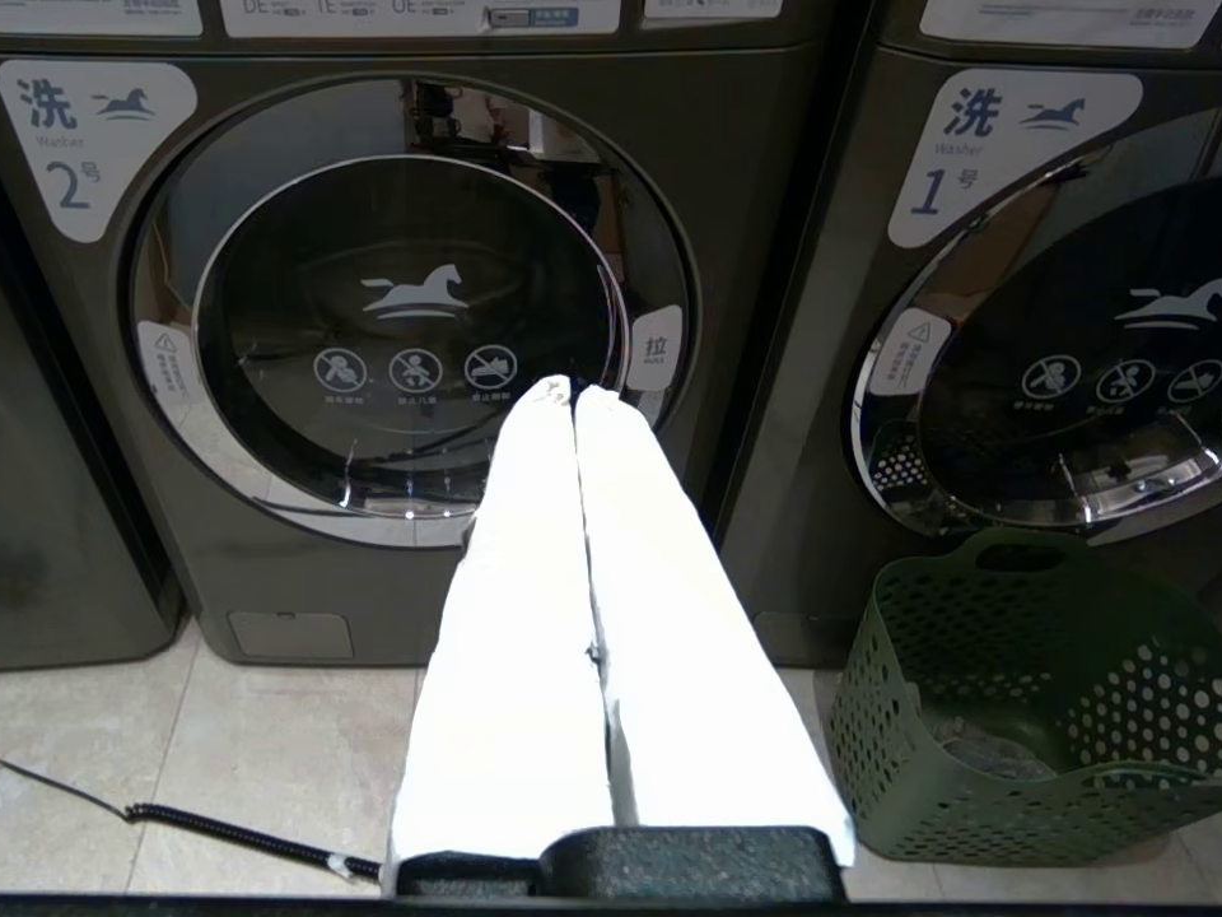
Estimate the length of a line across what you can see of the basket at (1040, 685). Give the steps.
True span: about 40.6 cm
Endpoints: (988, 530), (1099, 860)
Span in pixels = sqrt((1099 - 988)^2 + (860 - 530)^2) = 348 px
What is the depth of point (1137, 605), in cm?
98.5
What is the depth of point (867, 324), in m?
0.778
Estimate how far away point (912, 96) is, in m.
0.632
